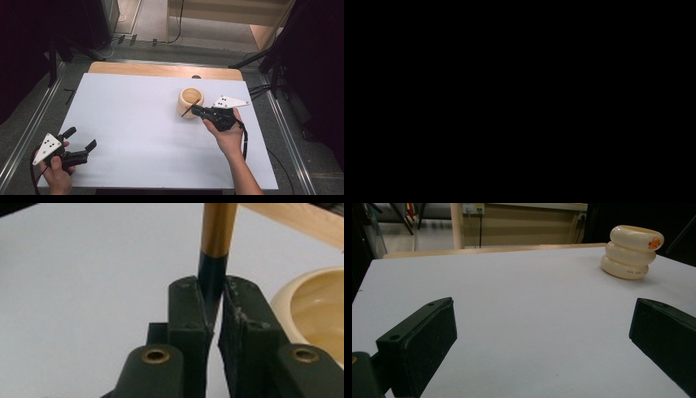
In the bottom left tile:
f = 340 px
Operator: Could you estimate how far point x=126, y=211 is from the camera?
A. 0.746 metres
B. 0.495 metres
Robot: B
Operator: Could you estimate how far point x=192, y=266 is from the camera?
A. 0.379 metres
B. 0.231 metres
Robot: A
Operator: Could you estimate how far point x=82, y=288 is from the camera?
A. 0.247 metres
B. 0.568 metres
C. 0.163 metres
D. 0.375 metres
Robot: D
